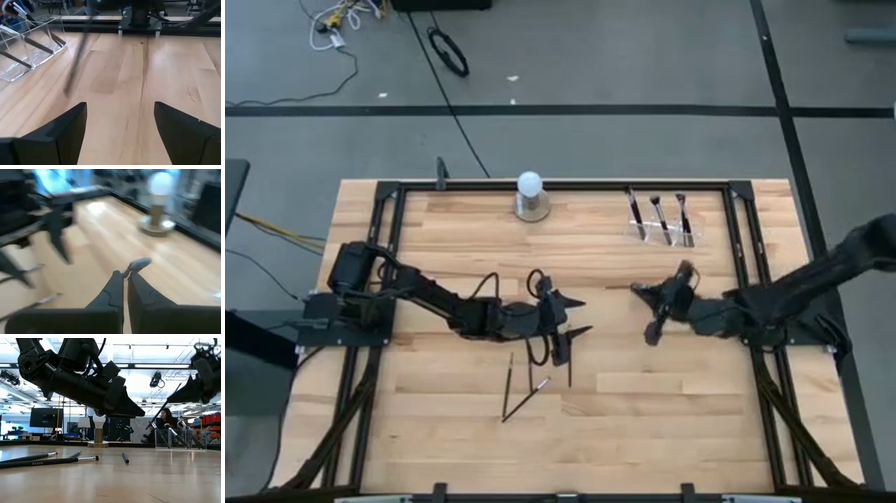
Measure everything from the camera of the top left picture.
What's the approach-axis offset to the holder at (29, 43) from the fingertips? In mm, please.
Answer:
229 mm forward.
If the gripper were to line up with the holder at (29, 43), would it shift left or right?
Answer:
Left, that's it.
